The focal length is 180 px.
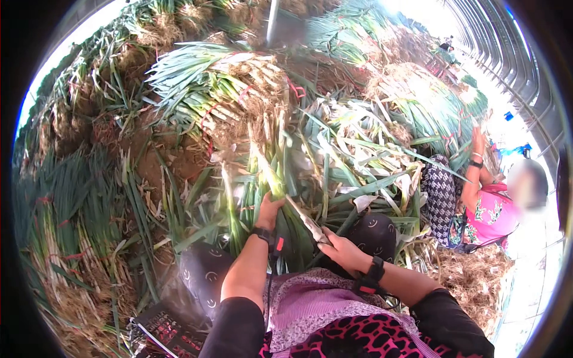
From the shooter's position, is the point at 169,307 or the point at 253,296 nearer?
the point at 253,296

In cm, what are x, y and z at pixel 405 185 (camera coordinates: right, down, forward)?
(41.0, -1.9, 57.8)

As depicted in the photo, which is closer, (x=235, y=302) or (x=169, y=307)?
(x=235, y=302)

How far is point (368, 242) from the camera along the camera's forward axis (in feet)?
1.437

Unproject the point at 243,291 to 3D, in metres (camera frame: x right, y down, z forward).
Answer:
(-0.094, 0.191, 0.299)

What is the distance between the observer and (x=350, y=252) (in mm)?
385

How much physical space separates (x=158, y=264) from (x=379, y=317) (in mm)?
888

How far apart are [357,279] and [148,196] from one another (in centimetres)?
95.6

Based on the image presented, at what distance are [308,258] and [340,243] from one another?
0.514 feet

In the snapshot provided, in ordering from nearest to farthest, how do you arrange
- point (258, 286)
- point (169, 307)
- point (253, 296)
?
point (253, 296) → point (258, 286) → point (169, 307)

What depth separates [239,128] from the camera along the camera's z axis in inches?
27.51

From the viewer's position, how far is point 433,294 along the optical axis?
25.5 centimetres

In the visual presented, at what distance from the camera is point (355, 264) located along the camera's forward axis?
36.8 cm

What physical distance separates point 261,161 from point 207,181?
34.5 centimetres

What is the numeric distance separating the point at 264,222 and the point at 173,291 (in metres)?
0.632

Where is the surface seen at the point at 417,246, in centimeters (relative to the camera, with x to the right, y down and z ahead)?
(80.5, 36.3, 94.9)

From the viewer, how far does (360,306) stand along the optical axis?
0.756ft

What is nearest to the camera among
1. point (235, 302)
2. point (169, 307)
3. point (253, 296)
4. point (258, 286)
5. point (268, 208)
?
point (235, 302)

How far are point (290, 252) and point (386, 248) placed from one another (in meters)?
0.274

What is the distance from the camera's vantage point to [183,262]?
1.073ft

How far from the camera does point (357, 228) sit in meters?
0.484

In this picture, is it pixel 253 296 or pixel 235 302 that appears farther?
pixel 253 296

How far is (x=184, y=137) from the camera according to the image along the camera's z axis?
88.7 cm
